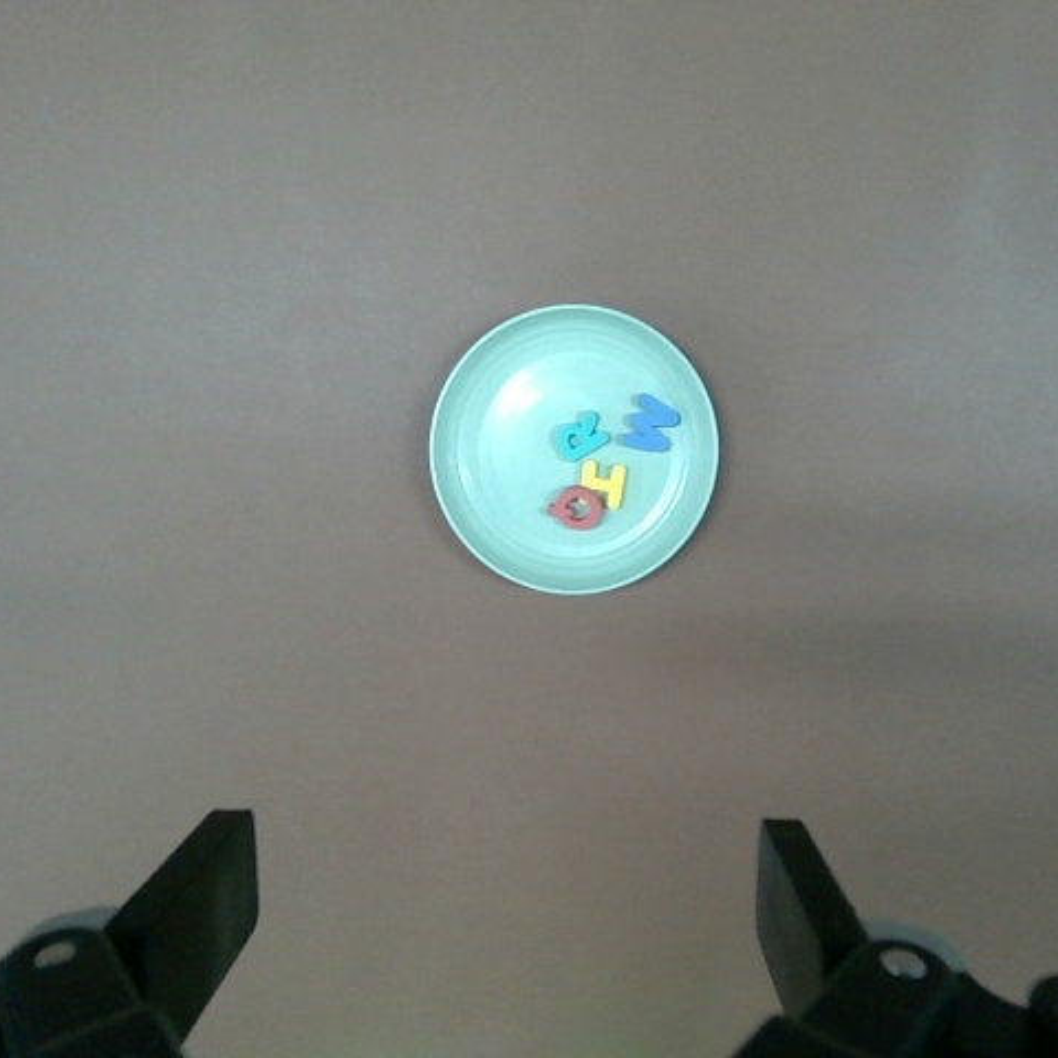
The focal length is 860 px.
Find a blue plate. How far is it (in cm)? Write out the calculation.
Position in the image: (571, 395)
Edge pixels: (574, 305), (574, 594)
Size in the image = 594 - 305 = 289 px
Physical size ≈ 19.9 cm
Depth = focal length * physical size / size in the image = 860 * 19.9 / 289 = 59.2 cm
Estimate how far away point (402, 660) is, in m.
0.64
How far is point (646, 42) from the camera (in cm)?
57.1
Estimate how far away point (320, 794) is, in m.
0.66
